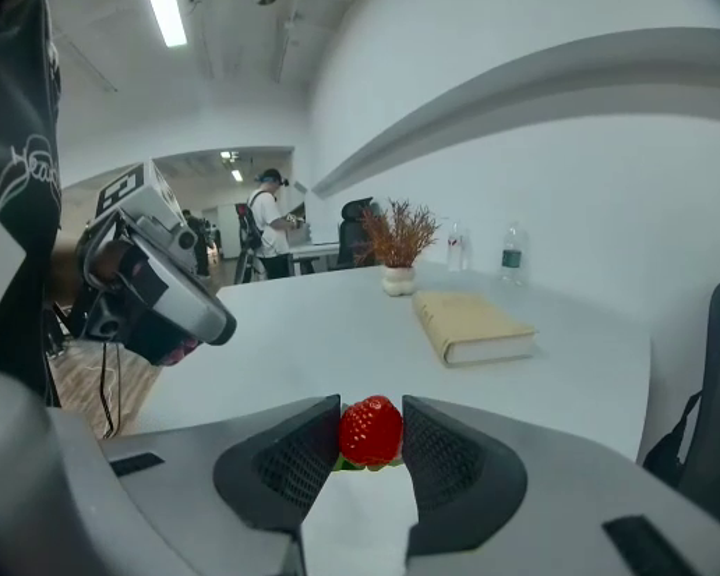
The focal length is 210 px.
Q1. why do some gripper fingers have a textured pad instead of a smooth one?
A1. The texture adds grip so held objects are less likely to slip.

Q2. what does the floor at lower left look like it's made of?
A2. wood or wood-look planks

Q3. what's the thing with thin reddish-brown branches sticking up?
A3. a plant in a white pot

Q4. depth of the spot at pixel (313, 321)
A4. 45.3 centimeters

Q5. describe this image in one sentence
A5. A gripper holds a red strawberry in front of a white table with a book, a potted plant and bottles on it, with another handheld device at left and a person in the background.

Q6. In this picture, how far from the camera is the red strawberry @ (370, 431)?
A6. 9.2 centimeters

